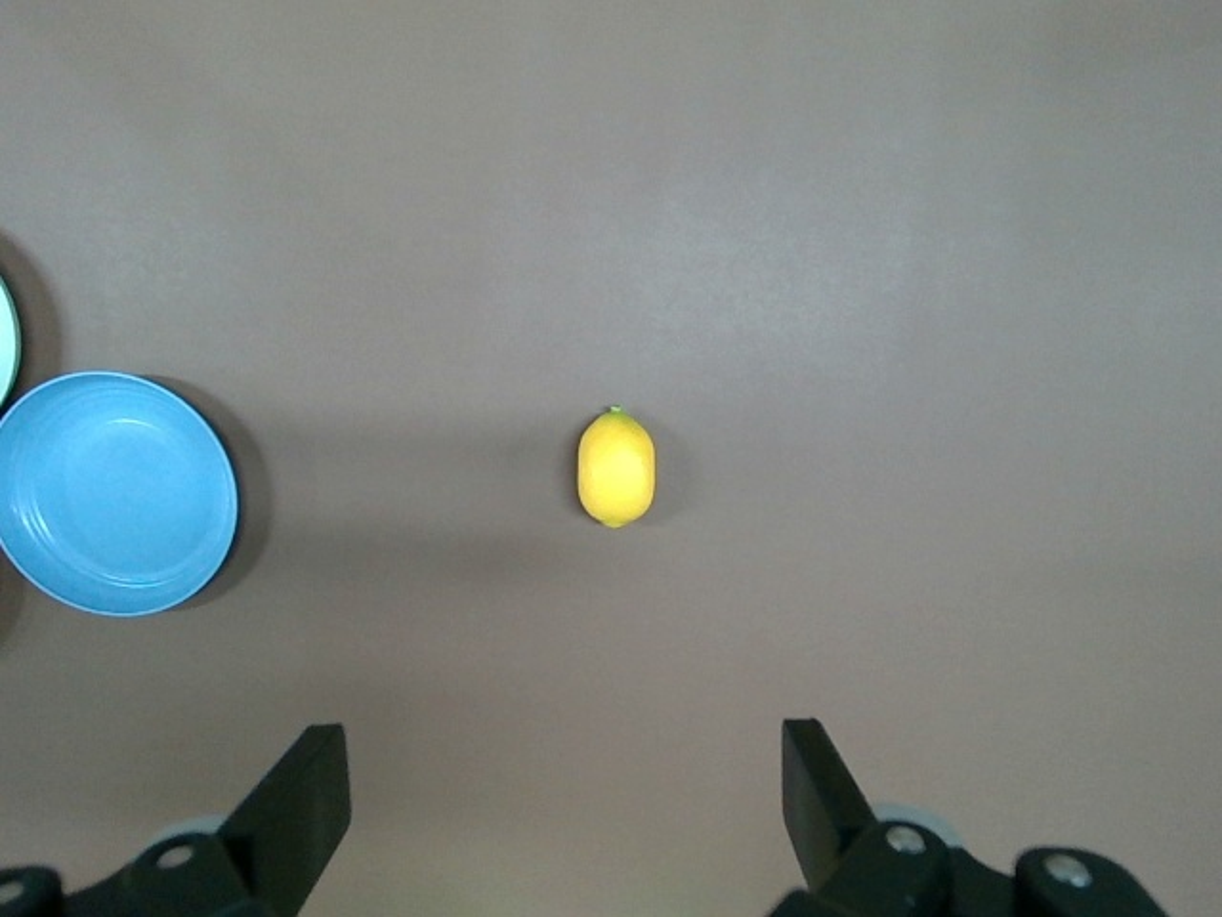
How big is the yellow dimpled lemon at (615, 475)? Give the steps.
Physical size ≈ 9.1 cm
Edges: (615, 407), (615, 526)
Size in pixels = 526 - 407 = 119 px
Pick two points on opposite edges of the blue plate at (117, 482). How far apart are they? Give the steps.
Physical size ≈ 19.6 cm
Edges: (119, 373), (119, 614)
Size in pixels = 614 - 373 = 241 px
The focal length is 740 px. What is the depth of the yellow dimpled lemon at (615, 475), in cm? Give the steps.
Distance = focal length * physical size / size in pixels = 740 * 9.1 / 119 = 56.6 cm
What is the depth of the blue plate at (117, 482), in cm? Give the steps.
Distance = focal length * physical size / size in pixels = 740 * 19.6 / 241 = 60.2 cm
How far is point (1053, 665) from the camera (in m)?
0.635
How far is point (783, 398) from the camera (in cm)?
59.8
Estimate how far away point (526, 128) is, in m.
0.564
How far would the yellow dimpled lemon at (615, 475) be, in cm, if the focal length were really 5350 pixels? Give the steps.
Distance = focal length * physical size / size in pixels = 5350 * 9.1 / 119 = 409.1 cm
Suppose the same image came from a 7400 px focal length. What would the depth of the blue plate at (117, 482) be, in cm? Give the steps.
Distance = focal length * physical size / size in pixels = 7400 * 19.6 / 241 = 601.8 cm
